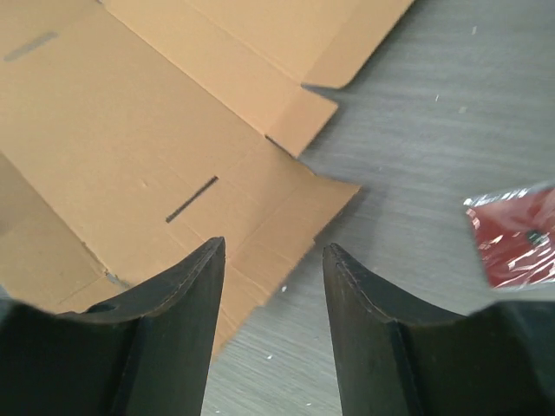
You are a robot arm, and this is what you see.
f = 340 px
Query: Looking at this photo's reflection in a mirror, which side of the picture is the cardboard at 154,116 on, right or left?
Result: right
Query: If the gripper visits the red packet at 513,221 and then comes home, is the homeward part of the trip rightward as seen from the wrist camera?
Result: no
